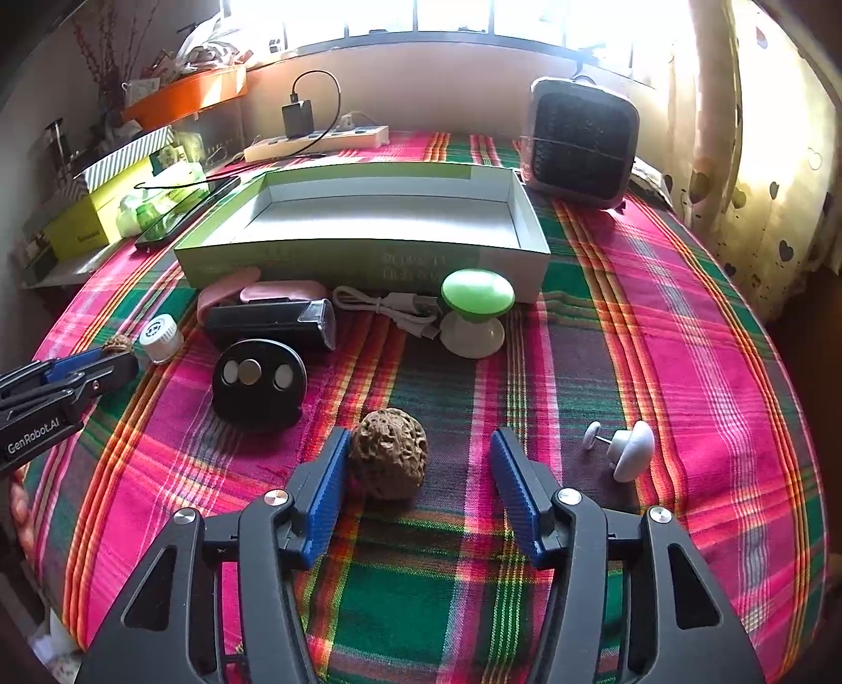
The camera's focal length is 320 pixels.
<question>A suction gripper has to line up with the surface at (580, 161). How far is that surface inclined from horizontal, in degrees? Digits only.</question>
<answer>86</answer>
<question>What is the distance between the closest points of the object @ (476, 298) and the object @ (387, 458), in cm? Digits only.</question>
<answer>5.1</answer>
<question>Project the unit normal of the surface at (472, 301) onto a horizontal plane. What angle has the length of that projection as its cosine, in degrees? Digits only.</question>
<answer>85</answer>
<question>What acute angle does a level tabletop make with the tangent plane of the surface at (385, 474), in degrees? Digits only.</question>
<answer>54</answer>
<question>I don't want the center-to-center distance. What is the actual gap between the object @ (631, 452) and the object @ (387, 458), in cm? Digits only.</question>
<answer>6.5</answer>
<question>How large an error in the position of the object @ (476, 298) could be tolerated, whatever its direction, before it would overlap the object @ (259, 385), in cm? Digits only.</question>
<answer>6.6</answer>
